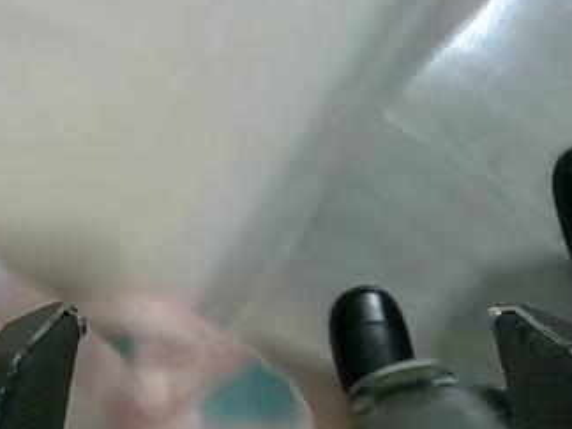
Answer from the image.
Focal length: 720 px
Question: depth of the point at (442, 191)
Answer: 65.5 cm

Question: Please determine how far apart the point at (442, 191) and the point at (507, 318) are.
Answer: 55.3 cm

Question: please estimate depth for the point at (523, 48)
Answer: 64.0 cm

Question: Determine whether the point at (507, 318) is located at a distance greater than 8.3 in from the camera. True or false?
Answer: false

